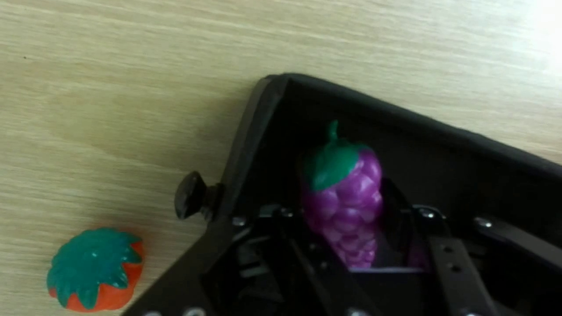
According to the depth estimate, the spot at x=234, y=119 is 18.1 centimetres from the camera.
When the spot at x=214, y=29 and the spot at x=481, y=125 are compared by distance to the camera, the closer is the spot at x=214, y=29.
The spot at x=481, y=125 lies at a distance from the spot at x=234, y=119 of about 14.9 centimetres.
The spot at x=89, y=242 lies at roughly 16.8 centimetres from the camera.
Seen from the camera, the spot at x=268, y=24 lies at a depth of 16.8 centimetres.
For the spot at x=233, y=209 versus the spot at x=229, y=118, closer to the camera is the spot at x=233, y=209.
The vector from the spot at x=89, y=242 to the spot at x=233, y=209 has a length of 8.4 centimetres.
